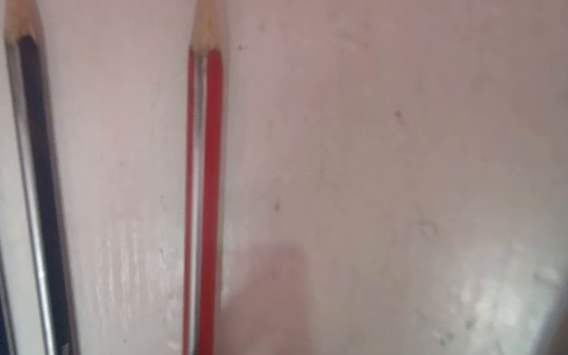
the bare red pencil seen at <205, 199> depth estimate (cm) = 9.2
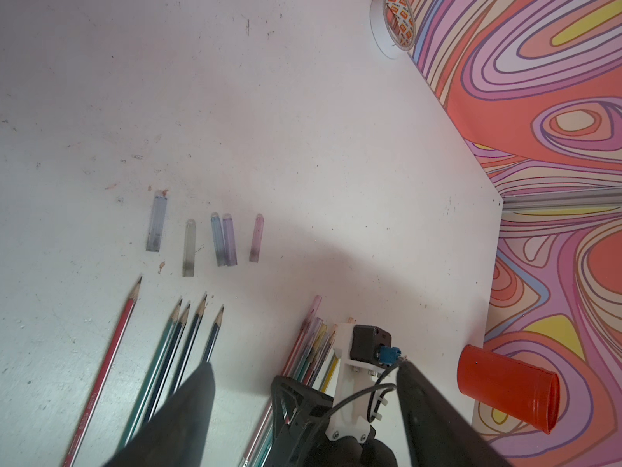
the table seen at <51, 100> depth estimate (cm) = 19.0
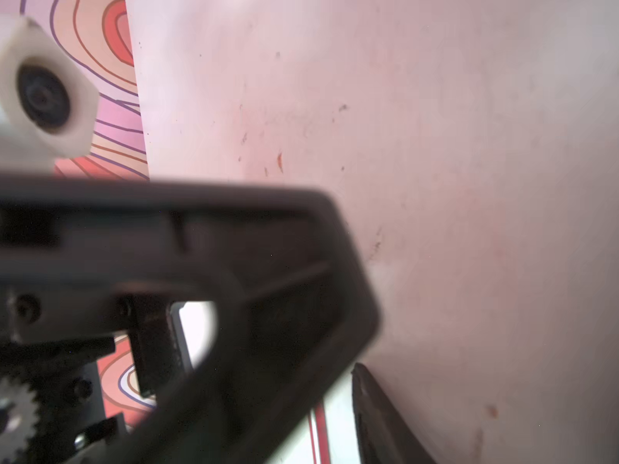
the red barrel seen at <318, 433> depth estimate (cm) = 12.3
